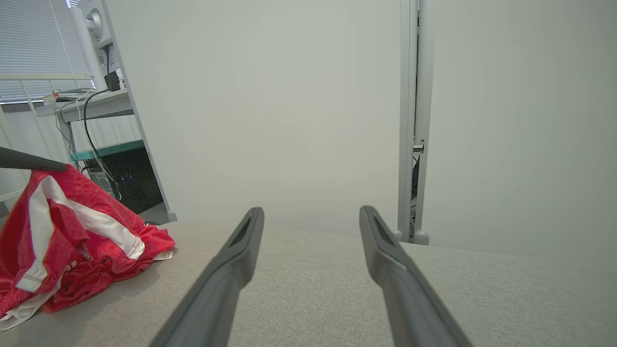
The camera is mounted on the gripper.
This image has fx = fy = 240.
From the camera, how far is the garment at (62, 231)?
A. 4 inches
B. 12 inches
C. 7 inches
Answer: B
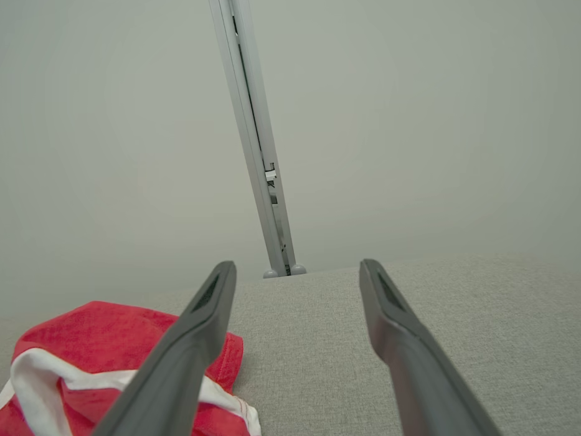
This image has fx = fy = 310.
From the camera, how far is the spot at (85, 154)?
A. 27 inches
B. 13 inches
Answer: A
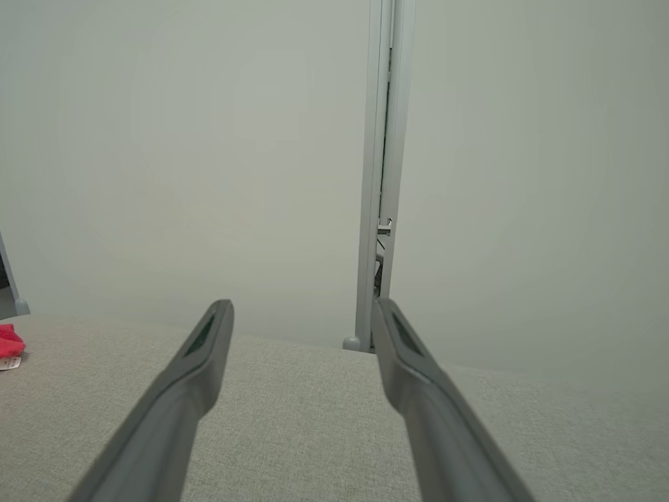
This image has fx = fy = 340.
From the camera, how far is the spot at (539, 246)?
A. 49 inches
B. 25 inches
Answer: B
